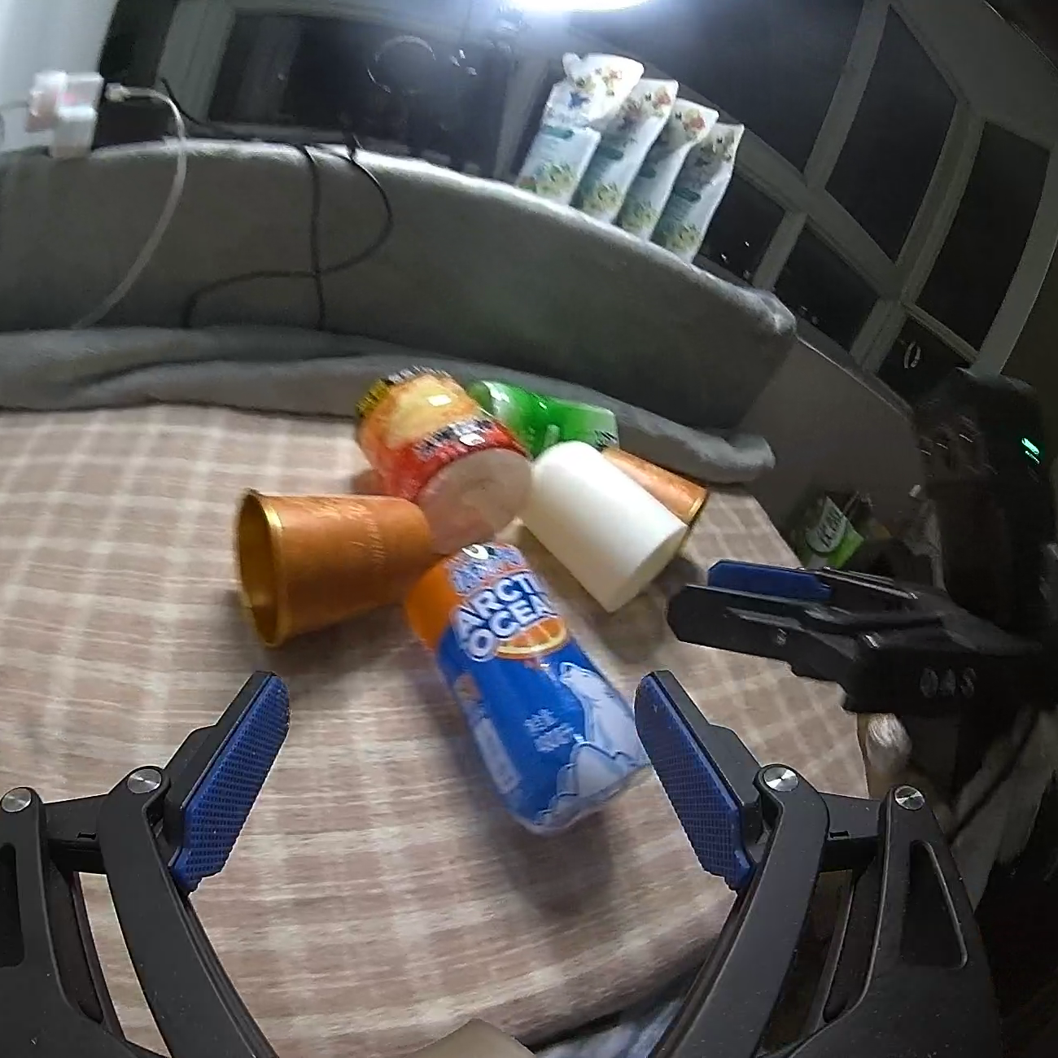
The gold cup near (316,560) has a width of 57 mm.
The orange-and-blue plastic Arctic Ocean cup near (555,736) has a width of 55 mm.
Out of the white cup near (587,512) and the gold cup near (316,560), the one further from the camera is the white cup.
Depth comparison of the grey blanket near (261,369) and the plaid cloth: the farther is the grey blanket.
